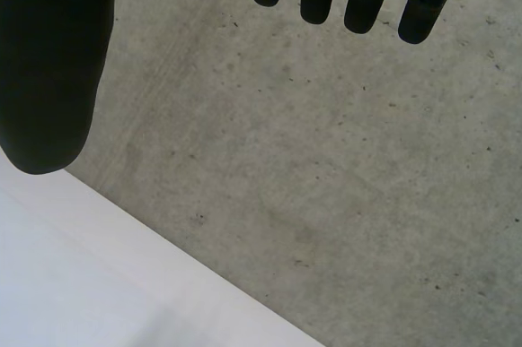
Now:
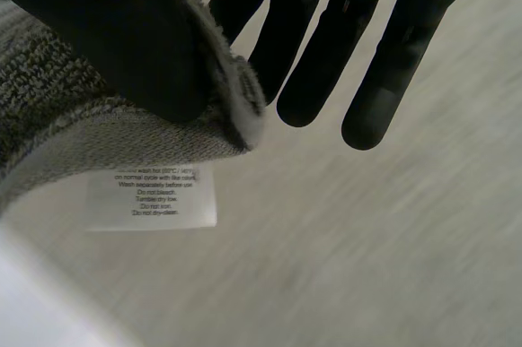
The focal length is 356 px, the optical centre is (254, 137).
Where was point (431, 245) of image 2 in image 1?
out of view
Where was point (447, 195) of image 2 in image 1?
out of view
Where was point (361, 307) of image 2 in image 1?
out of view
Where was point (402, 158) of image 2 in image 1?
out of view
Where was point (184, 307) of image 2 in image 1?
[397, 307]
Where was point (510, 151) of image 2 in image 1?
out of view
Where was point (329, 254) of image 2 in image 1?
out of view
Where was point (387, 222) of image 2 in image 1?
out of view
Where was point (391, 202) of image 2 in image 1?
out of view
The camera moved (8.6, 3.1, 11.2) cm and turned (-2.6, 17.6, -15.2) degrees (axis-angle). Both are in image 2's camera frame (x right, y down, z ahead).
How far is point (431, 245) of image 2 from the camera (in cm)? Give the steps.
In image 1: out of view, so can't triangulate
Depth by eye ≈ 64.4 cm
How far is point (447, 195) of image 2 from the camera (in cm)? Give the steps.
In image 1: out of view, so can't triangulate
Depth by eye ≈ 64.1 cm
